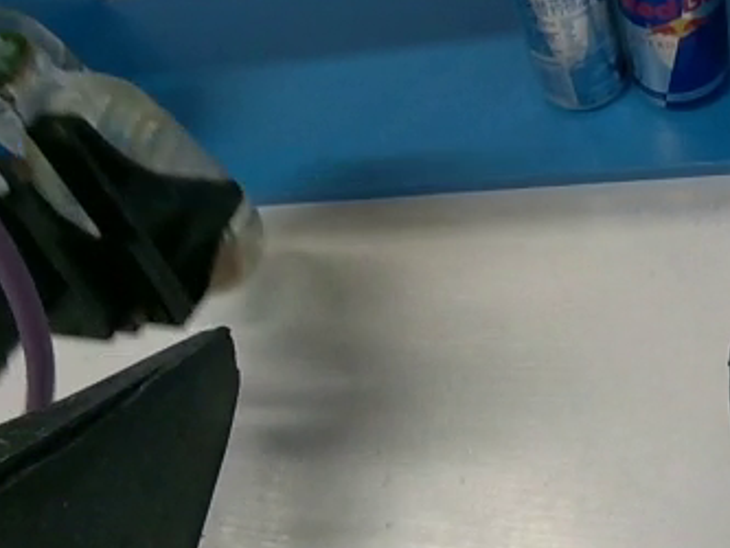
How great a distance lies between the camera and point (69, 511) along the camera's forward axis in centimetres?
10.4

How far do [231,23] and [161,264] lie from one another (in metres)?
0.32

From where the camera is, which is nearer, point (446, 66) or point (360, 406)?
point (360, 406)

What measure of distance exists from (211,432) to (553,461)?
11.14 inches

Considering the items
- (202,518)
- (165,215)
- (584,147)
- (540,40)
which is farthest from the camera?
(584,147)

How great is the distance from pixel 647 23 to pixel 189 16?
373 millimetres

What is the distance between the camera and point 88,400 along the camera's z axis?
4.58 inches

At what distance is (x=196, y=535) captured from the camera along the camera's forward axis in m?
0.14

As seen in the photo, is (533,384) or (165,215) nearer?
(165,215)

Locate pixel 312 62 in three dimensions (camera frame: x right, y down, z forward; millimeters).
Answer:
(-33, -140, 579)

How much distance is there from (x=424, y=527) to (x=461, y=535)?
0.02 m

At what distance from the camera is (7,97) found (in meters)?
0.33

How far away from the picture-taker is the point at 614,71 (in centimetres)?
44.7

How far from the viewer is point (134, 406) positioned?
0.12 m

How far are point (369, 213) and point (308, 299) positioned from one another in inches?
2.41

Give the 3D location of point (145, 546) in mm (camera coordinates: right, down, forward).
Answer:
(-29, 37, 123)

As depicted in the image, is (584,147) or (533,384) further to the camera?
(584,147)

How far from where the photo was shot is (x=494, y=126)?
493 mm

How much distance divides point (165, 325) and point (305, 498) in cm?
12.4

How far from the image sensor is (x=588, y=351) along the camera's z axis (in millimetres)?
416

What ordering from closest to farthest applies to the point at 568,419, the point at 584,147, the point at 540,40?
the point at 568,419 → the point at 540,40 → the point at 584,147

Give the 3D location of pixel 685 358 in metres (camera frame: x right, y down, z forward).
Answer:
(0.152, 0.041, 0.395)

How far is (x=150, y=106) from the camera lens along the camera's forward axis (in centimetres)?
38.2
